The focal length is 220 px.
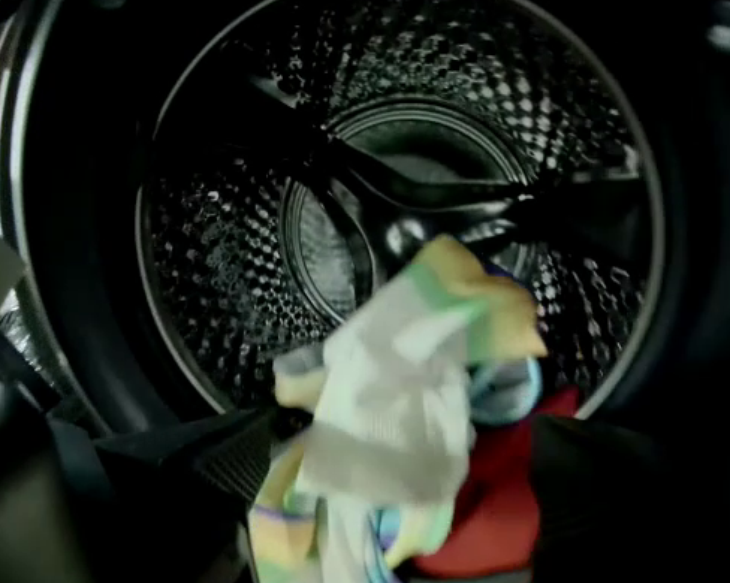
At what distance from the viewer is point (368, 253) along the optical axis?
0.425m

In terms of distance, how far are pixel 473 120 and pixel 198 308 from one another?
1.690ft

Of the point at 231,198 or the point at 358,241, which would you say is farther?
the point at 358,241

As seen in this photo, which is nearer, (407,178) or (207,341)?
(207,341)

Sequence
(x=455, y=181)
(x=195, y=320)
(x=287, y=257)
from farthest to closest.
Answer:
1. (x=287, y=257)
2. (x=455, y=181)
3. (x=195, y=320)

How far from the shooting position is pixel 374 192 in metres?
0.404

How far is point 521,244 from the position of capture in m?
0.354

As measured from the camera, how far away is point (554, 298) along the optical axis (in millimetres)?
276

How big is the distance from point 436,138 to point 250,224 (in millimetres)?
357

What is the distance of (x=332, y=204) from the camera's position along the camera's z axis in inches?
16.93

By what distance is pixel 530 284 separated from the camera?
354 mm

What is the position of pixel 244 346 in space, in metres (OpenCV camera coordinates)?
(-0.190, 0.083, 0.335)

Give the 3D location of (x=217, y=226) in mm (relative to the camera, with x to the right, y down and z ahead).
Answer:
(-224, -99, 315)

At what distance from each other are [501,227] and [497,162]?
0.387ft

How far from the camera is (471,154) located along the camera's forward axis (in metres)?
0.332

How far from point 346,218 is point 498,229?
0.286m

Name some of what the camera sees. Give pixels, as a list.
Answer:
- red cloth (497, 506)
- striped cloth (385, 410)

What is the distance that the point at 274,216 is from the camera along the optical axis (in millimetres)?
438
